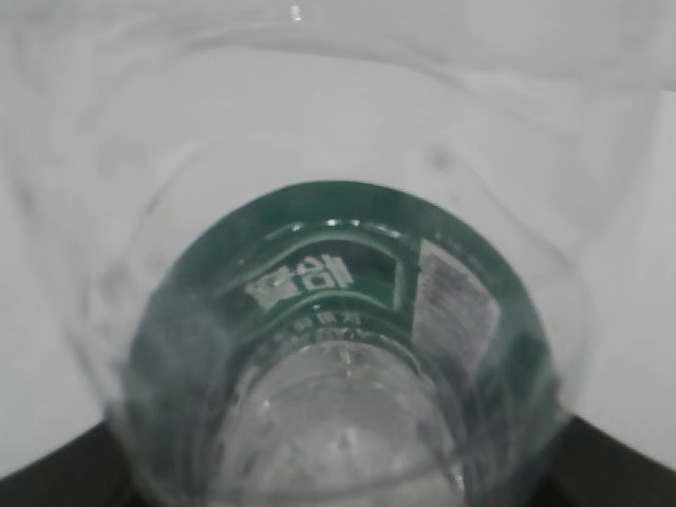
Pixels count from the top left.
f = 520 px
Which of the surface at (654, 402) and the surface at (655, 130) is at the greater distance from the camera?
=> The surface at (655, 130).
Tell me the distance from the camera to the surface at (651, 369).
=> Approximately 169 millimeters.
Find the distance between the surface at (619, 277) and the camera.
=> Approximately 201 millimeters.
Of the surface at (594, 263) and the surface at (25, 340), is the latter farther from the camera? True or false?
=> False.
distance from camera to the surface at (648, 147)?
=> Approximately 280 millimeters.
